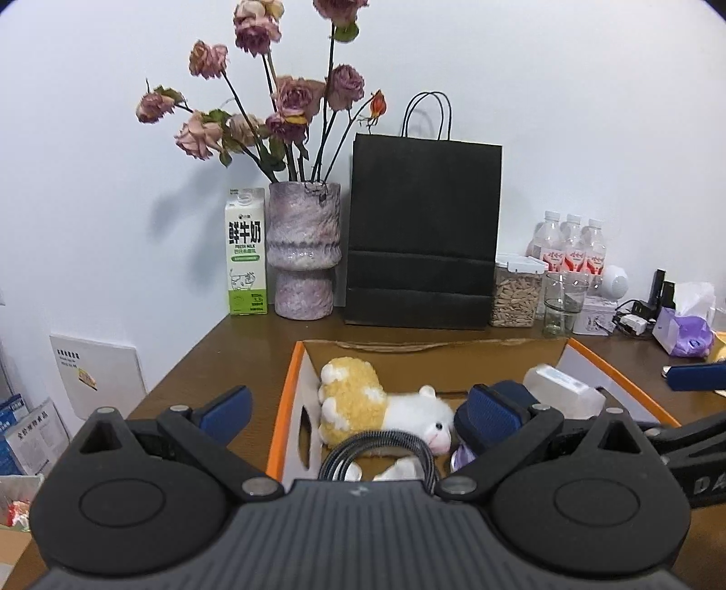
what depth is the spot at pixel x=165, y=339 at
Tell me briefly.
Answer:
Somewhere near 76.0 cm.
Between the spot at pixel x=231, y=140 and the spot at pixel x=331, y=162, what's closest to the camera? Tell me briefly.
Answer:
Closer: the spot at pixel x=231, y=140
The spot at pixel x=191, y=185 nearer to the lens than the spot at pixel x=410, y=73?
Answer:
no
How far back from the lens is the spot at pixel x=415, y=177? Tell me briefly.
Answer:
Approximately 53.1 cm.
How far into the scene is the spot at pixel x=379, y=242, counting from the camera? Tell me briefly.
Answer:
56.3 cm.
How far is the spot at pixel x=191, y=185 away from the spot at pixel x=415, y=177? Tell me briefly.
Answer:
~47.8 cm
